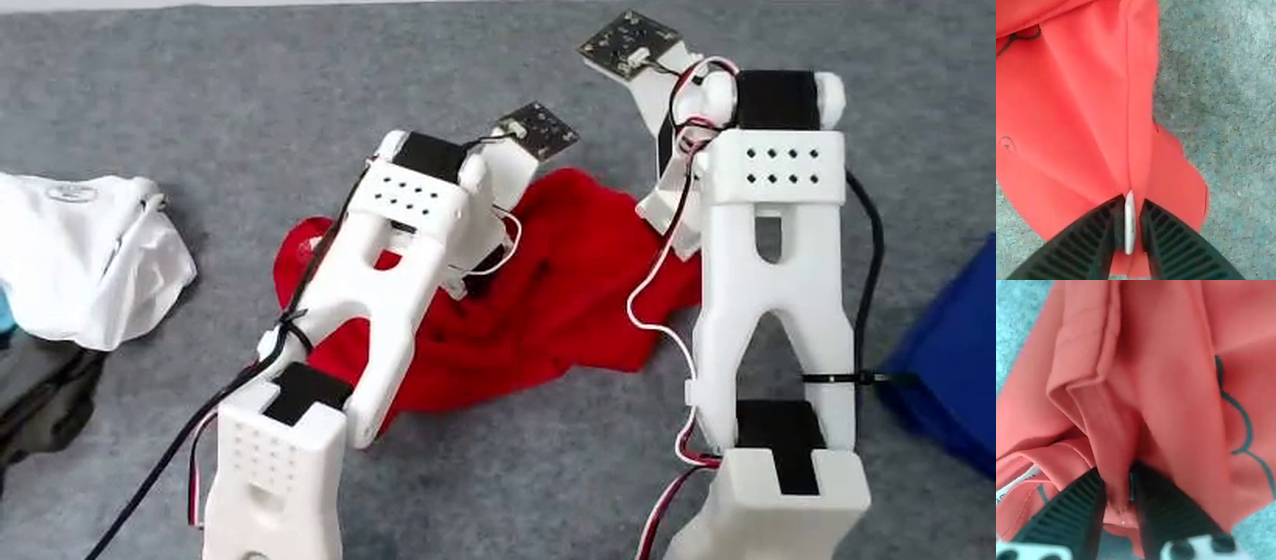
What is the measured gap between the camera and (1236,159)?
241 mm

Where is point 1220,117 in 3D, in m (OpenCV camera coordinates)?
(0.059, -0.015, 0.232)

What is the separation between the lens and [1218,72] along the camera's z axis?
0.23 metres

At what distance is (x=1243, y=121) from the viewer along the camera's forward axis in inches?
9.21

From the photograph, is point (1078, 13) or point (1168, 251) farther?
point (1078, 13)

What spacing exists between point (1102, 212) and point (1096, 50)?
81mm

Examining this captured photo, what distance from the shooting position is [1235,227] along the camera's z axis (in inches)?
10.07

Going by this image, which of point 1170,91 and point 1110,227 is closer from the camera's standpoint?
point 1110,227

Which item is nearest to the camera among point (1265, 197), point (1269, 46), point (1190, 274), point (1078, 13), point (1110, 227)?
point (1190, 274)

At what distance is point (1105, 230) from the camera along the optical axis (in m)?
0.11

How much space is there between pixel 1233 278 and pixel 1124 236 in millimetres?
50

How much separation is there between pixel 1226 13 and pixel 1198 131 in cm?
7.8

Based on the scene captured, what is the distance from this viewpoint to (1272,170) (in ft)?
0.81

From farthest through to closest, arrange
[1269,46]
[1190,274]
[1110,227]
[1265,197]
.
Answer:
[1265,197] → [1269,46] → [1110,227] → [1190,274]

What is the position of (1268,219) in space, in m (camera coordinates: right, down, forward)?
(0.102, 0.062, 0.255)

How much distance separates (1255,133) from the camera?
0.24 m

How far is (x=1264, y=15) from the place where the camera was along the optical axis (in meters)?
0.22

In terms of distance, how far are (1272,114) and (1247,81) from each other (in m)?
0.03

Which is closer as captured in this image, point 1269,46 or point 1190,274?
point 1190,274

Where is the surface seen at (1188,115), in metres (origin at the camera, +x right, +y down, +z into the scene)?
(0.036, -0.017, 0.231)

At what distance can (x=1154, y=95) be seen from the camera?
226 millimetres

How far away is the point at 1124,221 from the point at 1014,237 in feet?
0.49

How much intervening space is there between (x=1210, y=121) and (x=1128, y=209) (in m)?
0.12
